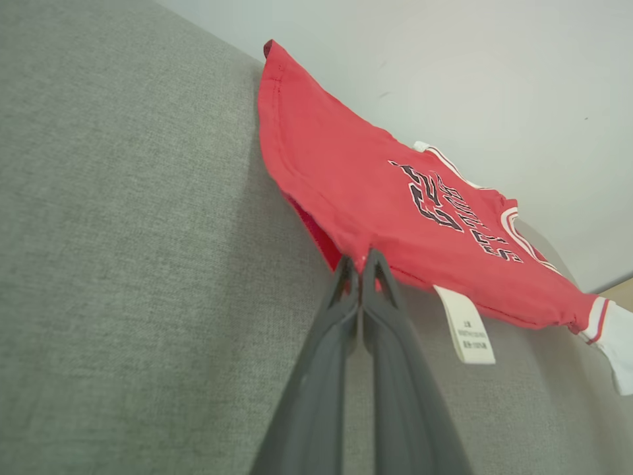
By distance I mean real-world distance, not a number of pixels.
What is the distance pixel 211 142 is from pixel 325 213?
0.093m

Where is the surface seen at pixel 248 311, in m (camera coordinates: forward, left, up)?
(0.162, 0.033, -0.037)

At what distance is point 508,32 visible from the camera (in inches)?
18.33

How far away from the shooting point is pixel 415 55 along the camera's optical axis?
0.494m

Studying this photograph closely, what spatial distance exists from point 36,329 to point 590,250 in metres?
1.229

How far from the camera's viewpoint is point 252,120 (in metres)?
0.256

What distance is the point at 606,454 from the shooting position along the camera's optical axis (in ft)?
0.908

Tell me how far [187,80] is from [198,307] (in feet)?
0.572

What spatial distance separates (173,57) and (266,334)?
0.219 meters

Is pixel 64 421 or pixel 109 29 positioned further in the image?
pixel 109 29

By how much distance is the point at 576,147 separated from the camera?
0.616 m

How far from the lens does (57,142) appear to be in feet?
0.528

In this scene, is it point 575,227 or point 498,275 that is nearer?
point 498,275

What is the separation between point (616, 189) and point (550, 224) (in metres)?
0.172

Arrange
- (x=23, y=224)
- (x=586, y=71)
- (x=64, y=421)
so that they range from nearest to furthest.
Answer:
1. (x=64, y=421)
2. (x=23, y=224)
3. (x=586, y=71)

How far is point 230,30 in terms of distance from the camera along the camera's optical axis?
47.0 centimetres

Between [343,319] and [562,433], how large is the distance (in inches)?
12.58

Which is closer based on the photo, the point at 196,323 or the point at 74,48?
the point at 196,323

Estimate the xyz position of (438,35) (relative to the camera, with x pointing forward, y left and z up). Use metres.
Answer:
(0.472, -0.185, 0.310)

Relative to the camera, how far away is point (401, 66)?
0.507 metres

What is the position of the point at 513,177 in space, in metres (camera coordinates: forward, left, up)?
(0.674, -0.447, 0.139)

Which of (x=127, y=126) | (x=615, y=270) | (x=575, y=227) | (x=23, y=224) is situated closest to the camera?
(x=23, y=224)

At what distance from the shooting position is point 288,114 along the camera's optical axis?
0.264 meters
